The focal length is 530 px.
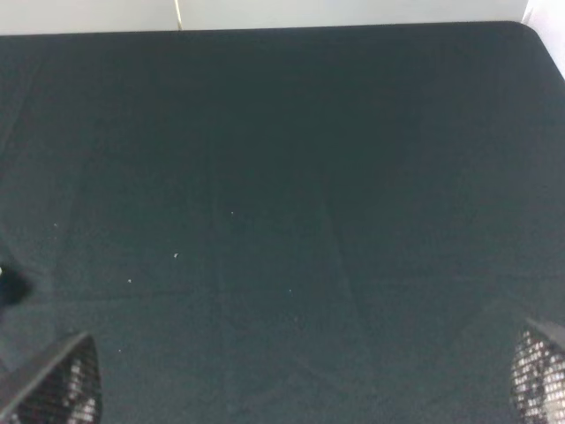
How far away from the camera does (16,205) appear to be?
1.525ft

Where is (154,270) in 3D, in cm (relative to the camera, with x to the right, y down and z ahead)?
(-9.9, 4.4, 42.2)

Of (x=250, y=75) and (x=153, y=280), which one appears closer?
(x=153, y=280)

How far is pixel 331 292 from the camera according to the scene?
40.6cm

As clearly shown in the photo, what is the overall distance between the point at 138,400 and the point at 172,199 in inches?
6.88

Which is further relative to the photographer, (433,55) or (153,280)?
(433,55)

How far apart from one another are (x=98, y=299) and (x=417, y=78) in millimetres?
386

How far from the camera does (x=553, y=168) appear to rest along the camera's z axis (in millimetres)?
481

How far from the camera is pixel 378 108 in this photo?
53.7 cm

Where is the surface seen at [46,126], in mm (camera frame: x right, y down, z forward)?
(-229, -87, 526)

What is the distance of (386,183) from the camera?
0.475 m

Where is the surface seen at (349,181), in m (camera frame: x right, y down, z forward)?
(0.062, -0.030, 0.476)

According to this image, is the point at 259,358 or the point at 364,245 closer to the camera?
the point at 259,358

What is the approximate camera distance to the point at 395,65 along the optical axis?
0.580 m

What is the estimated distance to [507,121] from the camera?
521mm

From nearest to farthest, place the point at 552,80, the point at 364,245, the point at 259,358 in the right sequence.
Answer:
the point at 259,358 → the point at 364,245 → the point at 552,80

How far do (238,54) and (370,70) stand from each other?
0.147 meters

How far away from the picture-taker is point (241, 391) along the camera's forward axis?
14.23 inches

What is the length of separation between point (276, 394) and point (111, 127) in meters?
0.310

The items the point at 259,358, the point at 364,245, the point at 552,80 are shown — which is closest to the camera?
the point at 259,358

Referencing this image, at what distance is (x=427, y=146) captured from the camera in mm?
502

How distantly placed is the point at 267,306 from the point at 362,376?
0.085 meters

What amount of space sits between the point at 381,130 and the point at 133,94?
25.7 centimetres
